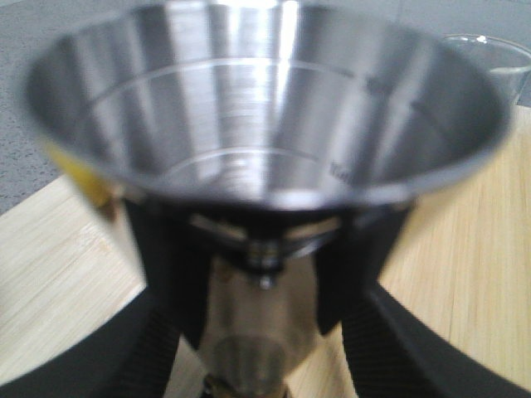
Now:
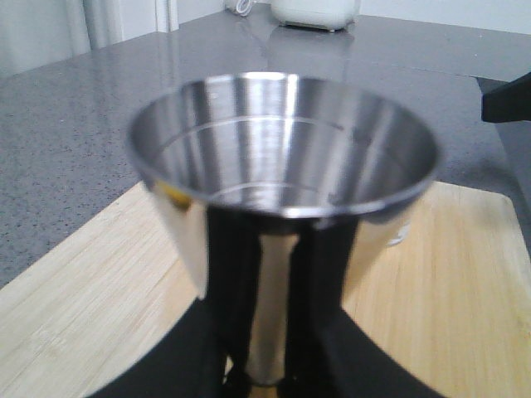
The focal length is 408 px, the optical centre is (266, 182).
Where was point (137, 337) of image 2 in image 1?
hidden
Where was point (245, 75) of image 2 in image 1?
moved
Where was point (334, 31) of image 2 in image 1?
out of view
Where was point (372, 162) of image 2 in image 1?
moved
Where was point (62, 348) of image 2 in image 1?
[111, 245]
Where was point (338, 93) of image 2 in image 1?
moved
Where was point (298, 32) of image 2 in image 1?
out of view
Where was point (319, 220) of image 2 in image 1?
moved
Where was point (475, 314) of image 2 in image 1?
out of view
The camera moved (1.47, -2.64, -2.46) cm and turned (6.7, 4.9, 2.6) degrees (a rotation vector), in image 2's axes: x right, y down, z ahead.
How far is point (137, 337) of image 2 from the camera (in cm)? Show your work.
Match in image 1: hidden, so can't triangulate
Depth ≈ 19.8 cm
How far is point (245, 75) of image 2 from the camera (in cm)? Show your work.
Match in image 1: it moved, so can't triangulate
Depth ≈ 10.2 cm
